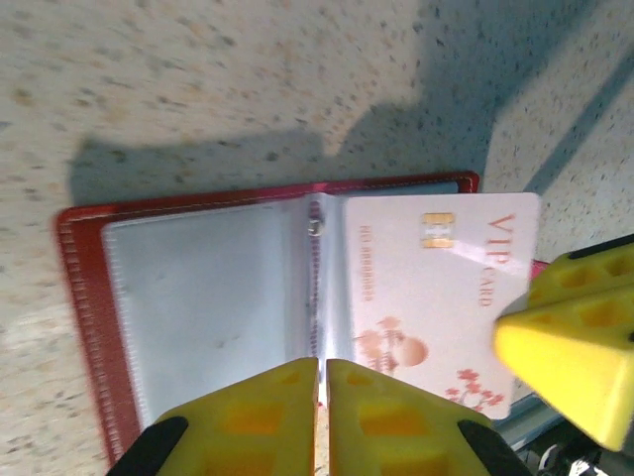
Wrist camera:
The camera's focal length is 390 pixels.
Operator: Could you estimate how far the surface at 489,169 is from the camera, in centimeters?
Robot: Estimated at 17.8 centimeters.
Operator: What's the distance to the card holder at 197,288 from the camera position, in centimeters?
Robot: The depth is 12.3 centimeters.
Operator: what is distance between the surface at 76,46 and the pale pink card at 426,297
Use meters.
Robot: Around 0.121 meters, point to point.
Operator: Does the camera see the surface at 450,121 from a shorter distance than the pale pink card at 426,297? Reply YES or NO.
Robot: NO.
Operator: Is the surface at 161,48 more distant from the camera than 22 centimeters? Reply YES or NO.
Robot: NO.
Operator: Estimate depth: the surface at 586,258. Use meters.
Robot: It's 0.129 meters away.
